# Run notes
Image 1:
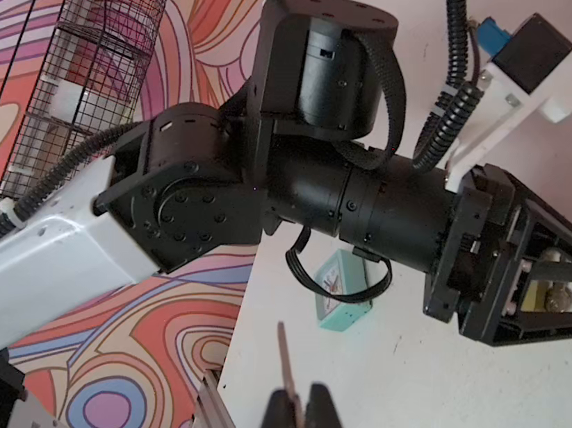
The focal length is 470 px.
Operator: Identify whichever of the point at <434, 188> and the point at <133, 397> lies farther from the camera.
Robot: the point at <133, 397>
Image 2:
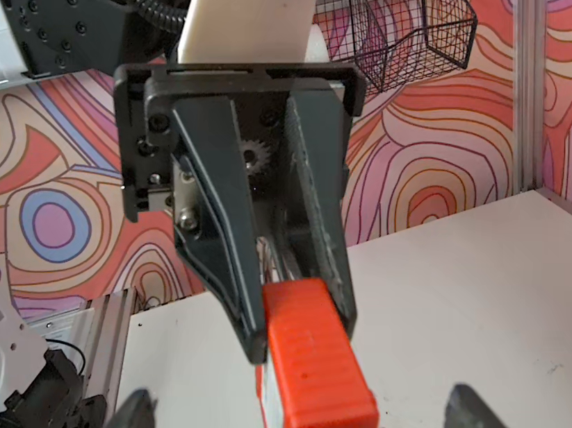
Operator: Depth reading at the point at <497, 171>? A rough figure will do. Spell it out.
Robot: eighty-six centimetres
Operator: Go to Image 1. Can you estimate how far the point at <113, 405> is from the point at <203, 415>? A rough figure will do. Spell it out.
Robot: fifteen centimetres
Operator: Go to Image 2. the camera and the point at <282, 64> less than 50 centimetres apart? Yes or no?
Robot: yes
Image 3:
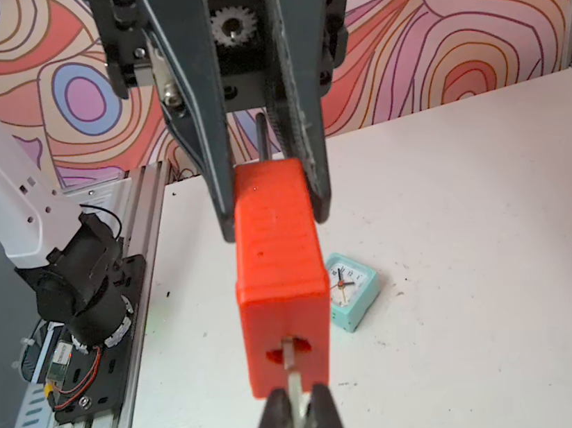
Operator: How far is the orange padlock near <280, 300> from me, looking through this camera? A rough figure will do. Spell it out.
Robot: ten centimetres
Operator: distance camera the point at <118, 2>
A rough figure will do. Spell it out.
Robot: fifteen centimetres
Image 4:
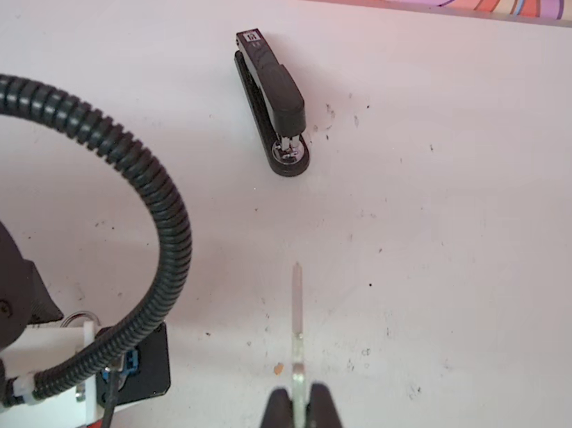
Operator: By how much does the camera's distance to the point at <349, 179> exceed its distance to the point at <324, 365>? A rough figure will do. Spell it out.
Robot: seven centimetres
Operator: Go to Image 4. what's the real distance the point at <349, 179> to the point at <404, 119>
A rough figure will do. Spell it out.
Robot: nine centimetres
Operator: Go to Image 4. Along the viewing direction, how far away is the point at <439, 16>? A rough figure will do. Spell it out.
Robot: fifty-one centimetres
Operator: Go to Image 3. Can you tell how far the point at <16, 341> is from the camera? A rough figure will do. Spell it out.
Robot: sixty centimetres
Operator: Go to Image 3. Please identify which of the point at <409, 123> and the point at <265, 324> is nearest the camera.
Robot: the point at <265, 324>
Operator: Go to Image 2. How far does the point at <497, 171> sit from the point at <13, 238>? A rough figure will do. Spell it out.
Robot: eighty-three centimetres
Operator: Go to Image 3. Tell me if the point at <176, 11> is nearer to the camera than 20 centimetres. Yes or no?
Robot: yes
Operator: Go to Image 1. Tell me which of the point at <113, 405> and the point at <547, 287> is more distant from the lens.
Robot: the point at <113, 405>
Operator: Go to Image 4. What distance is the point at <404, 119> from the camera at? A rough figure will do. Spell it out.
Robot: forty-five centimetres
